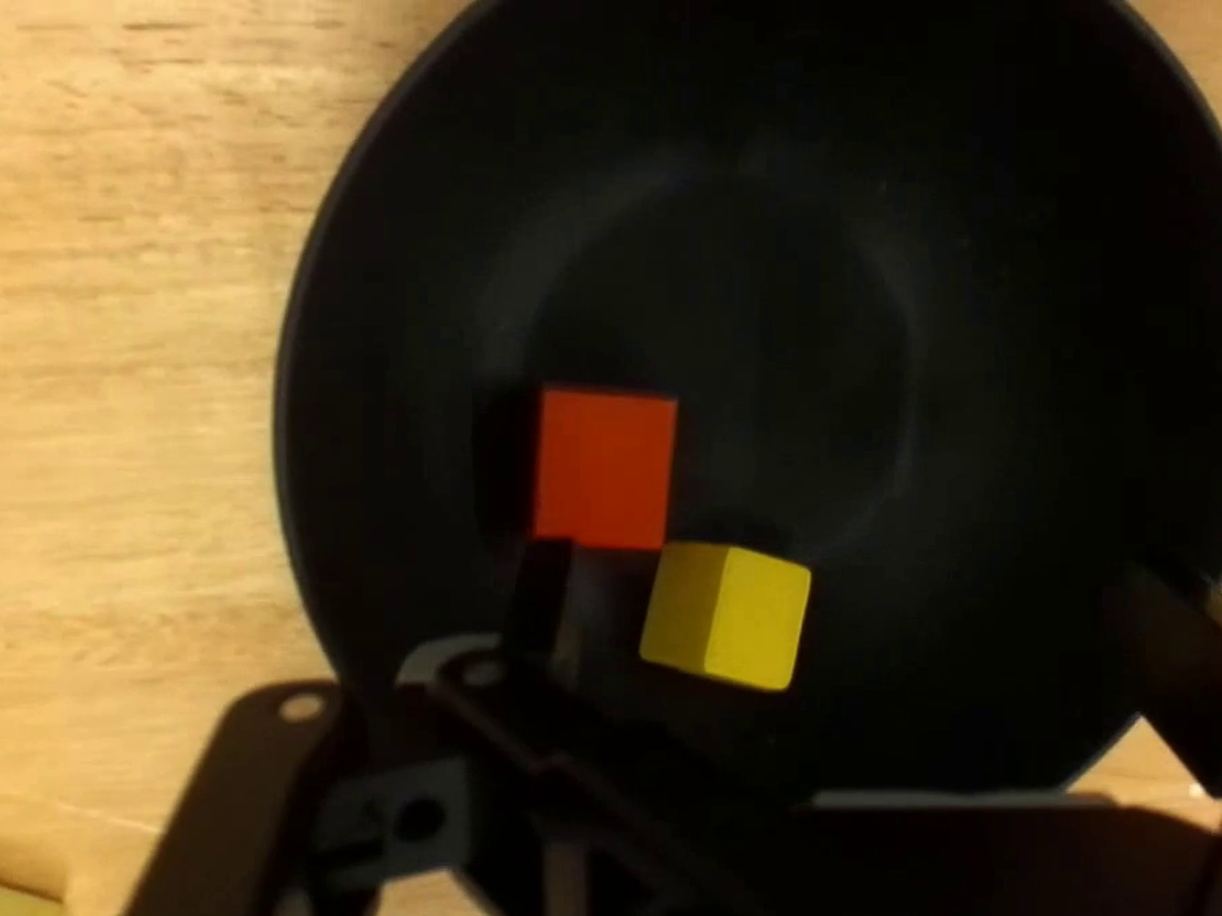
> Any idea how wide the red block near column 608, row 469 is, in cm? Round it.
around 3 cm
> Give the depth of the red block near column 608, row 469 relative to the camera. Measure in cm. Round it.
around 20 cm
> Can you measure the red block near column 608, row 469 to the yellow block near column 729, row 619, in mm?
around 40 mm
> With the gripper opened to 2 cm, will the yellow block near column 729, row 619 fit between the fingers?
no
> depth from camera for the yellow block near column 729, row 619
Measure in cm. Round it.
around 21 cm
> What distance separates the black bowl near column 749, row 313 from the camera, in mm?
around 220 mm
